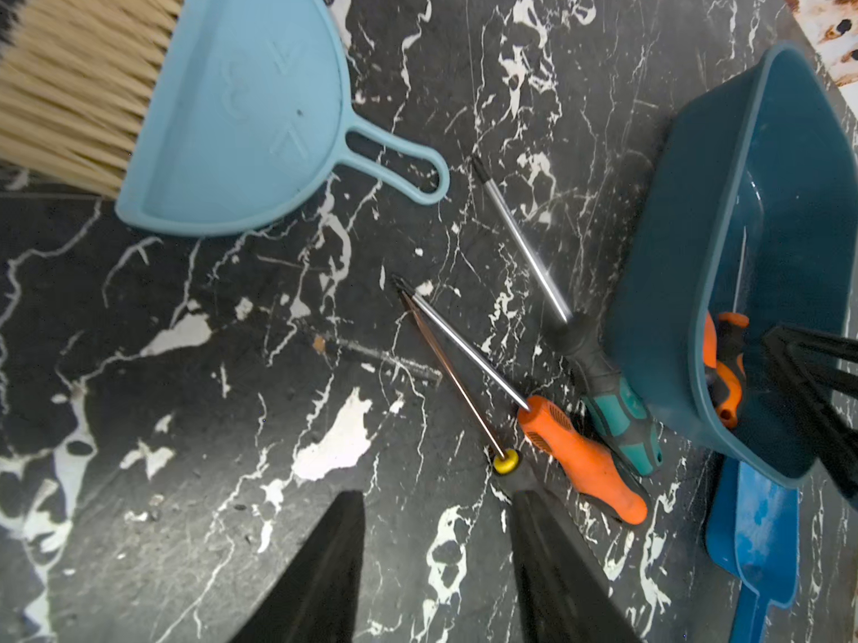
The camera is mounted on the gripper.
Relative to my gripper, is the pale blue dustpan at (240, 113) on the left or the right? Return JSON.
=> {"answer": "left"}
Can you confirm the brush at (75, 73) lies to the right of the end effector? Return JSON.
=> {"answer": false}
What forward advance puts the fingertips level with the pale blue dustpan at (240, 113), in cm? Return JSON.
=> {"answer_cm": 9.9}
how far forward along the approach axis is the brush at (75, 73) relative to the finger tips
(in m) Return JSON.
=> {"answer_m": 0.080}
